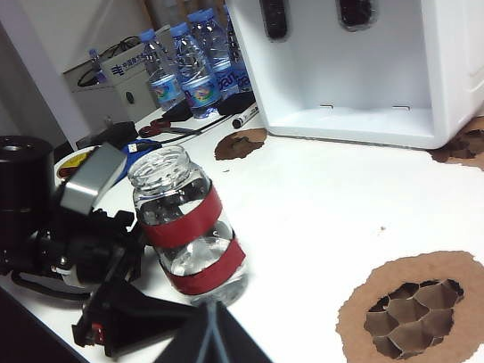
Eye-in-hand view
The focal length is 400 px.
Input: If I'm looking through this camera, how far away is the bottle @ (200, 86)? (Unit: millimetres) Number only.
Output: 744
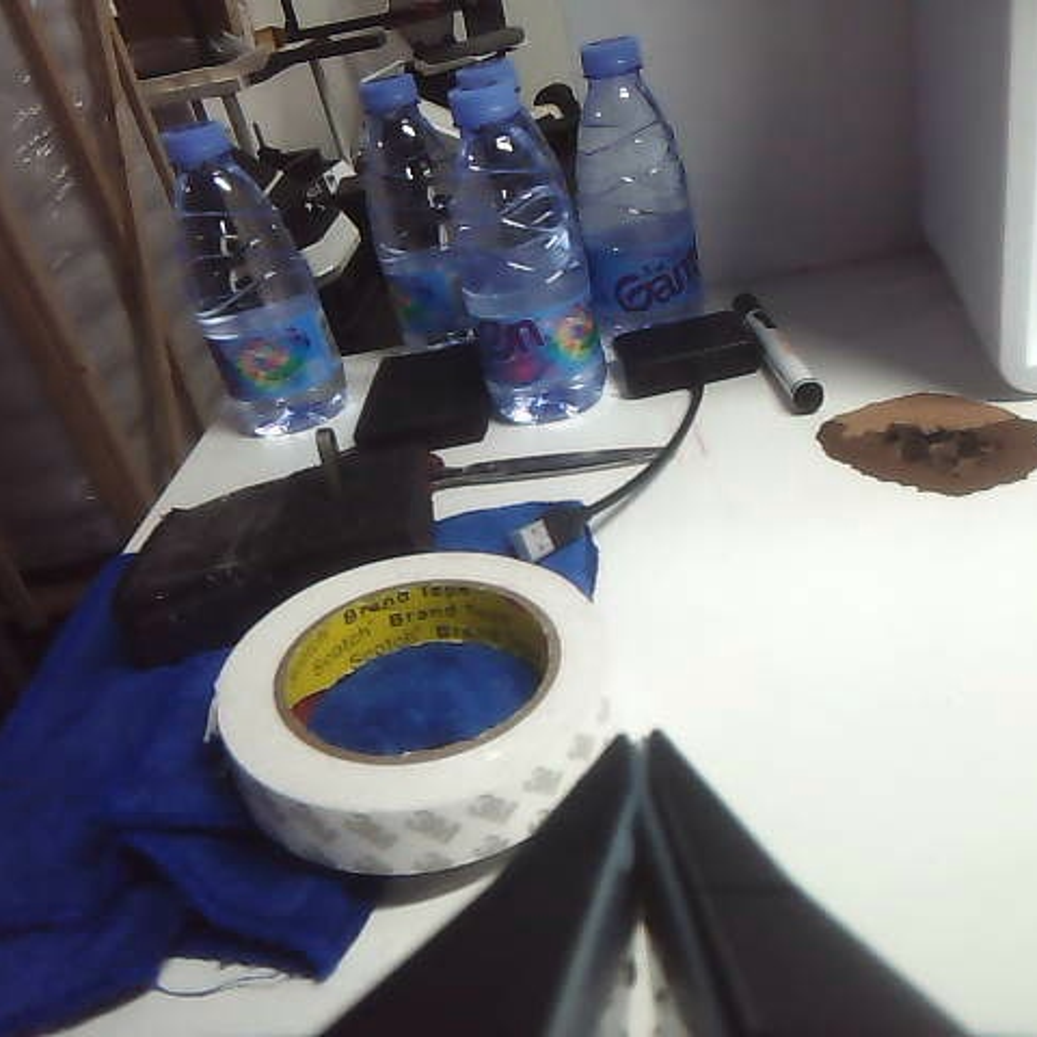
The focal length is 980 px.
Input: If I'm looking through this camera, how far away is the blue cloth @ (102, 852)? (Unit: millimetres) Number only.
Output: 293
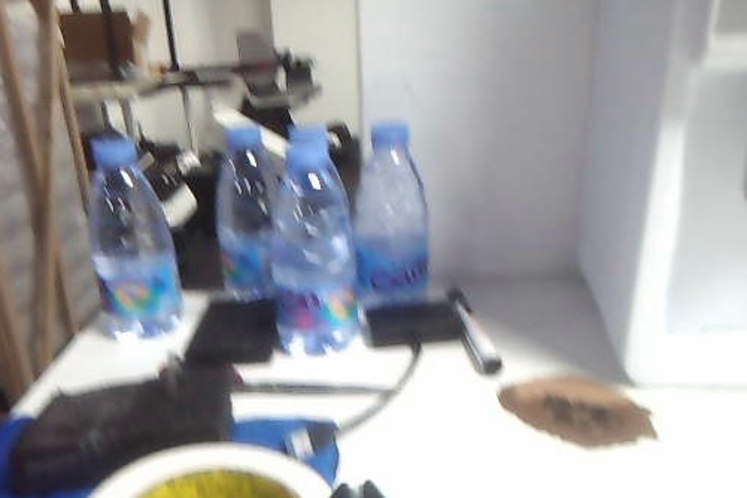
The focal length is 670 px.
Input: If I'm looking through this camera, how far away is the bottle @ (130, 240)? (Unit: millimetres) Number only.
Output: 561
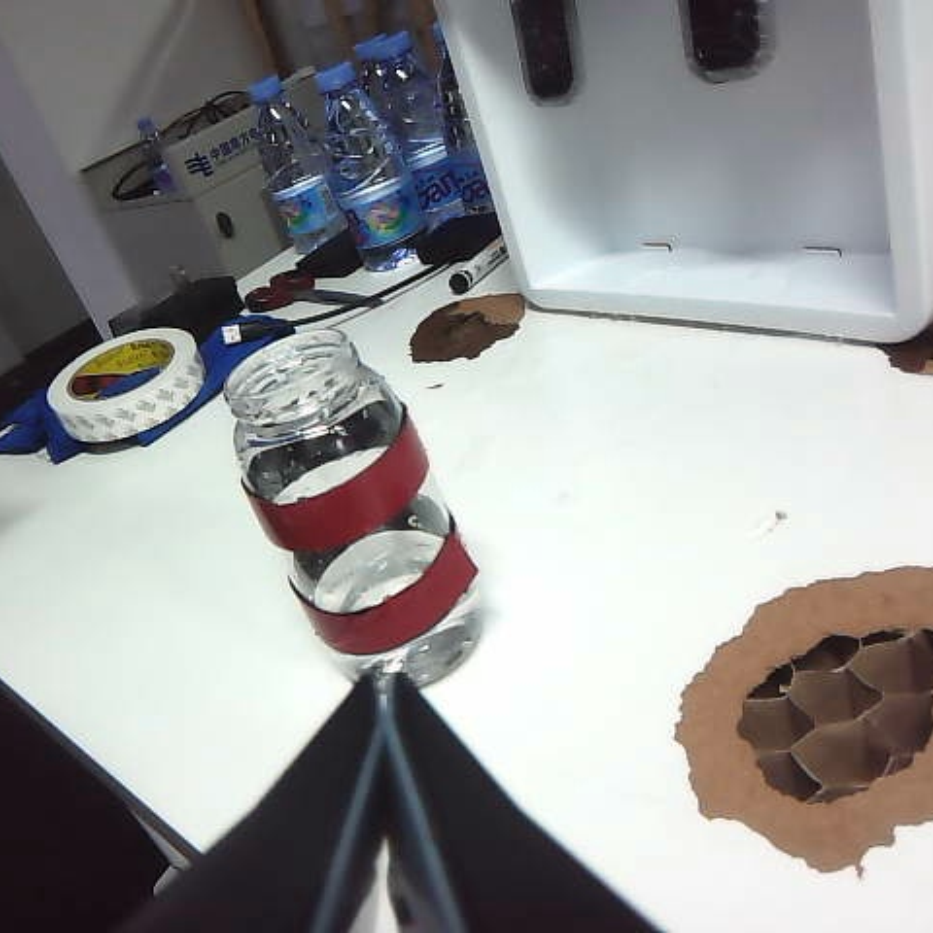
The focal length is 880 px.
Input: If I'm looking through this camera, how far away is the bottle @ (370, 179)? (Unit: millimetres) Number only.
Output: 741
